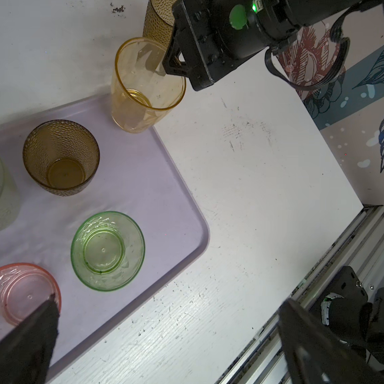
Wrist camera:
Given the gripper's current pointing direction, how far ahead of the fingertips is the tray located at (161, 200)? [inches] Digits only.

9

